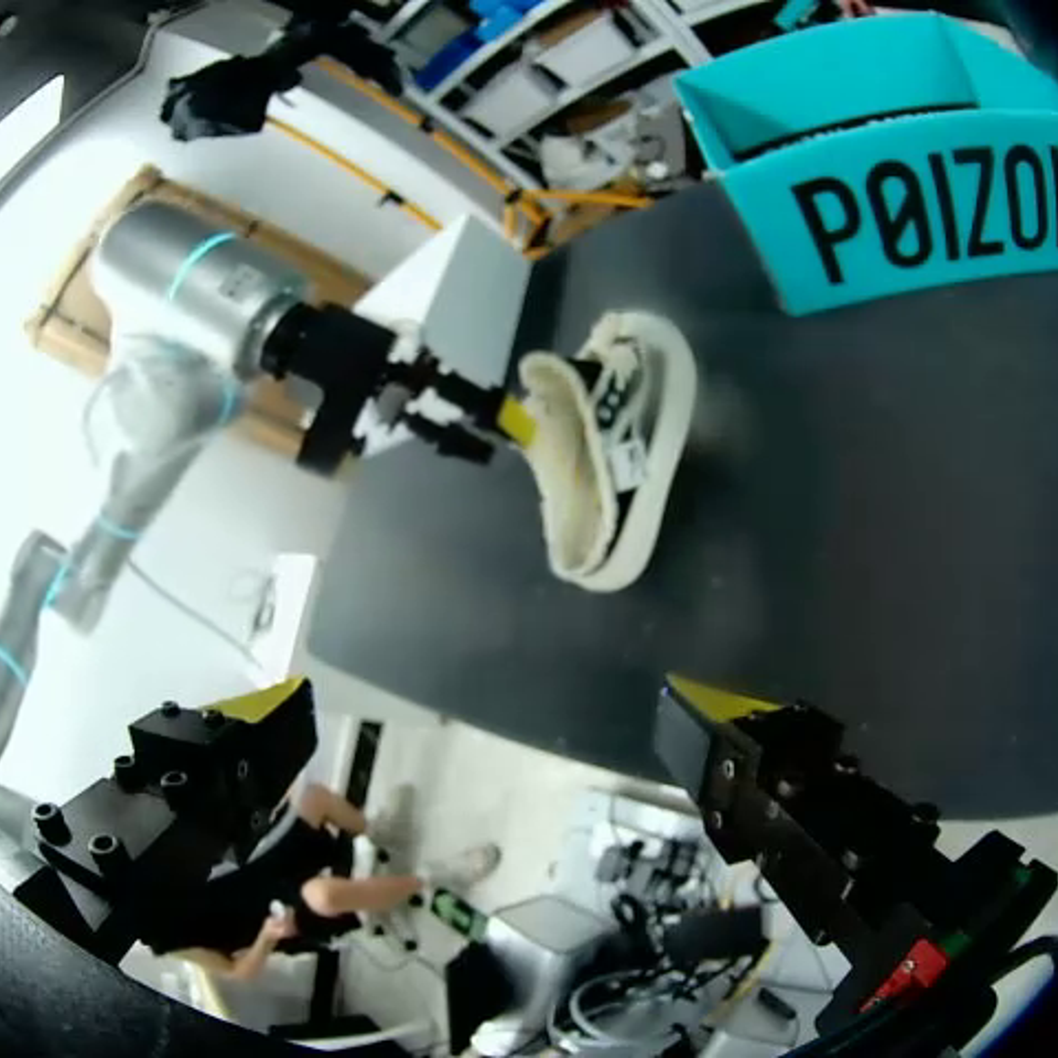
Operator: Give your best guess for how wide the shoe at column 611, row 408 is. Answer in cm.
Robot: About 13.2 centimetres, judging by the image.
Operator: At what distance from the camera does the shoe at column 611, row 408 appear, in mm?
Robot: Looks like 333 millimetres.
